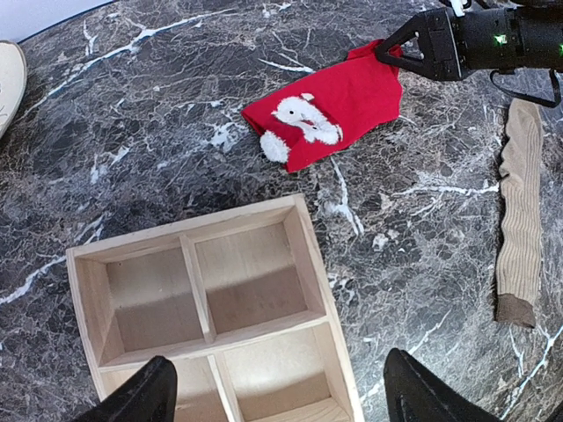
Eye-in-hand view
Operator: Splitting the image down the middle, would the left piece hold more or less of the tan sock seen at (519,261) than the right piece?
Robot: Less.
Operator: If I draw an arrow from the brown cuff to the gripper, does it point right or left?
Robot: Left.
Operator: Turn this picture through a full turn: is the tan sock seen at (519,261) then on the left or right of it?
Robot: Right.
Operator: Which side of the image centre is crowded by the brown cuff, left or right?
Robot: Right.
